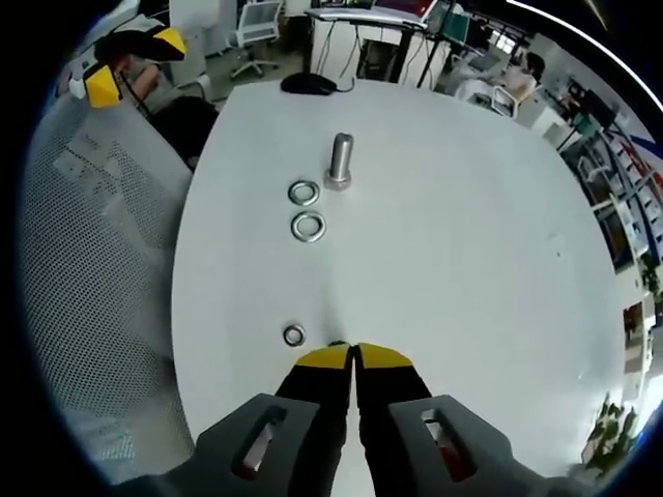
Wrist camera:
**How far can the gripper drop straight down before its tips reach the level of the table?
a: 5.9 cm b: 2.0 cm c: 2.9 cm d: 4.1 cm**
a

